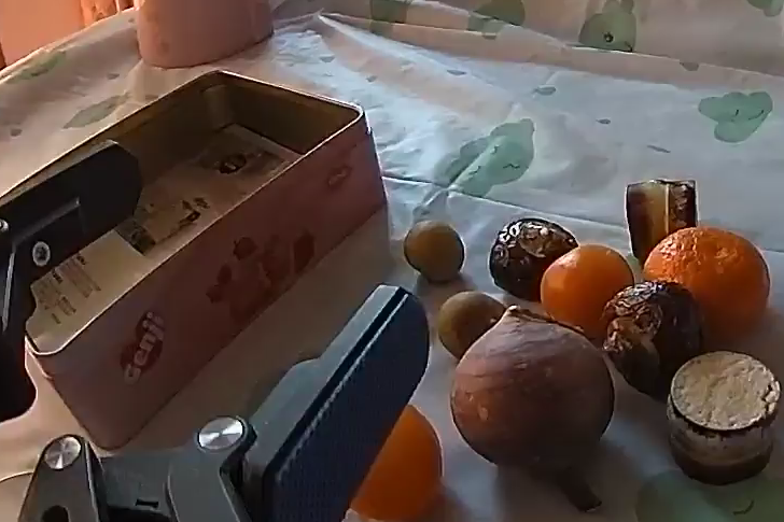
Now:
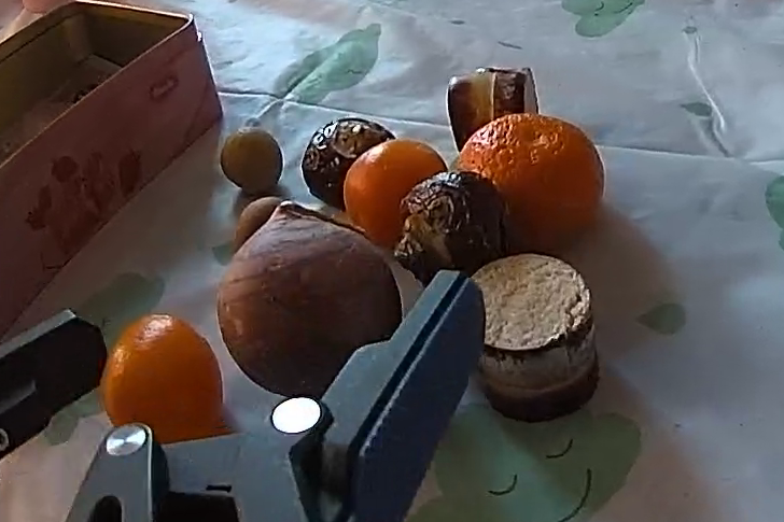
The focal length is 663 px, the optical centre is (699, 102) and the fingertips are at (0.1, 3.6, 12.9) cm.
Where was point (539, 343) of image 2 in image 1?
[744, 424]
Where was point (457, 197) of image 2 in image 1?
[665, 305]
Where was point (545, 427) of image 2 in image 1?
[729, 489]
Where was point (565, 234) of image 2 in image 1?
[739, 331]
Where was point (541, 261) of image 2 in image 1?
[734, 357]
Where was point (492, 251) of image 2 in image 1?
[693, 349]
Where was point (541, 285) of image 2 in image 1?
[738, 378]
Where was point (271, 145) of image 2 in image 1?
[454, 239]
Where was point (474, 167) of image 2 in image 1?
[668, 275]
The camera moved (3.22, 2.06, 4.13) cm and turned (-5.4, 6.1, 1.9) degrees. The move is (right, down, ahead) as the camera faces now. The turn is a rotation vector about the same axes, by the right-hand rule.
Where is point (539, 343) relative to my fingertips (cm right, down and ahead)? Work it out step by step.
Match in image 1: (744, 424)
Lens distortion: too large to triangulate
Depth: about 13.8 cm
Right of the camera: about -3.6 cm
Down from the camera: about 5.4 cm
Offset = (right, down, depth) - fingertips = (-3.6, 5.4, 13.8) - (0.1, 3.6, 12.9) = (-3.7, 1.8, 0.9) cm
Between the fingers? no
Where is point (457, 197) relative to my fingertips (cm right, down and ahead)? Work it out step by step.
Match in image 1: (665, 305)
Lens distortion: too large to triangulate
Depth: about 16.3 cm
Right of the camera: about -6.3 cm
Down from the camera: about 2.5 cm
Offset = (right, down, depth) - fingertips = (-6.3, 2.5, 16.3) - (0.1, 3.6, 12.9) = (-6.4, -1.1, 3.4) cm
Between the fingers? no
